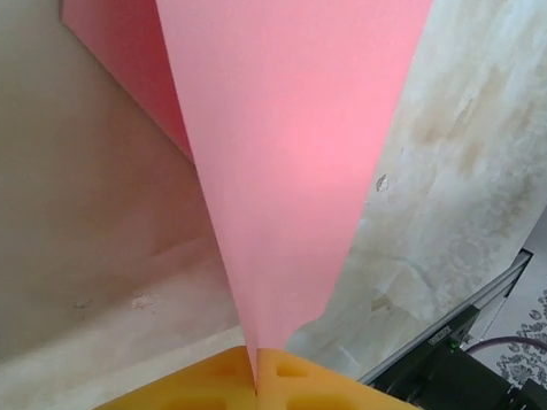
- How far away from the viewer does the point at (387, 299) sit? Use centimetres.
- The point at (387, 299) sits about 24.6 cm away.
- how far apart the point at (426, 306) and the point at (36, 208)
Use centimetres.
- Just about 29.7 cm.
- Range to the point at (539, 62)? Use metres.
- 0.235 m or so.
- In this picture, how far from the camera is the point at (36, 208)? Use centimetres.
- Somewhere near 7.5 cm.
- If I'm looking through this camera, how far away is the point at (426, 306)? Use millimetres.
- It's about 323 mm away.
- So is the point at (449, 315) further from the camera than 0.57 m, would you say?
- No.
